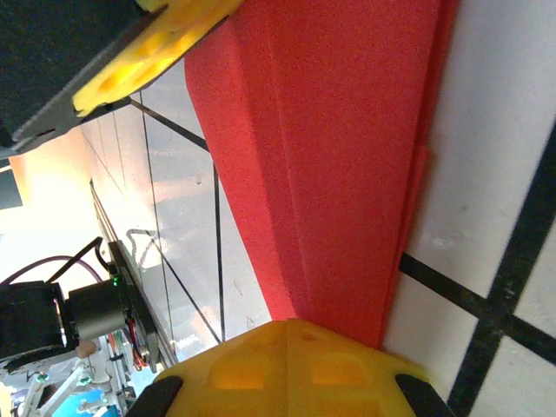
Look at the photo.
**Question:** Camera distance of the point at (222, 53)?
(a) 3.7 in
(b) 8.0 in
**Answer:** a

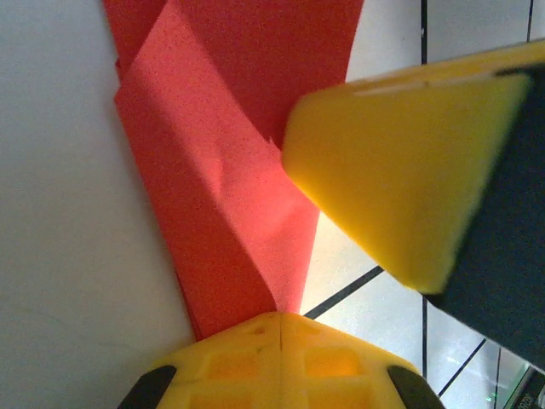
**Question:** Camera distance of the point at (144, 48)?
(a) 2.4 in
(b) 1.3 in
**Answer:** a

